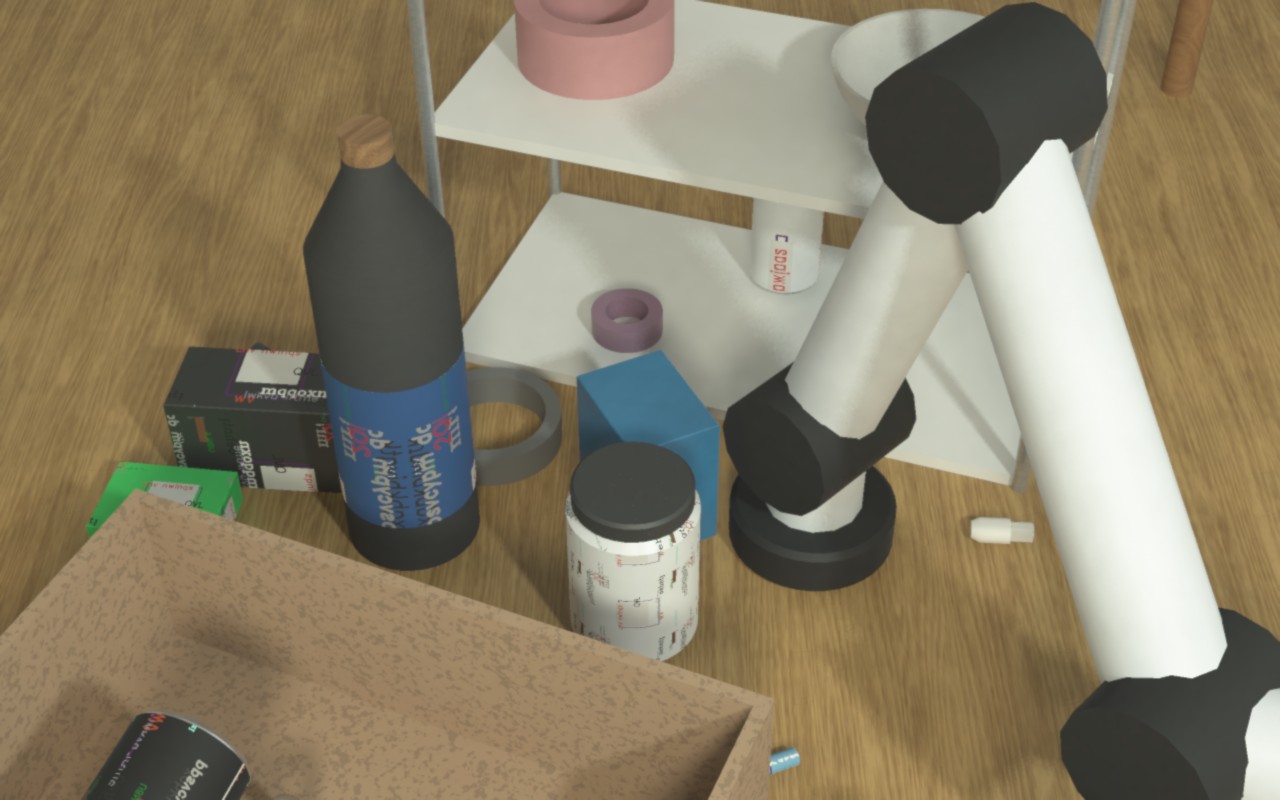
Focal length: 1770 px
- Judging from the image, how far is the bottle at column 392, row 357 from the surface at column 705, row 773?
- 29.9 cm
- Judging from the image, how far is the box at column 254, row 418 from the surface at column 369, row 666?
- 21.3 cm
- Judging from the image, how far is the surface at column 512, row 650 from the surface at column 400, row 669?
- 9.2 cm
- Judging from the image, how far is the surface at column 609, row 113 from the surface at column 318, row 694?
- 42.5 cm
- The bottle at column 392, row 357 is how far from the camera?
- 103.4 cm
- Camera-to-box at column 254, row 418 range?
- 116.8 cm
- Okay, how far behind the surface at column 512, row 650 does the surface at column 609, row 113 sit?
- 21.1 cm
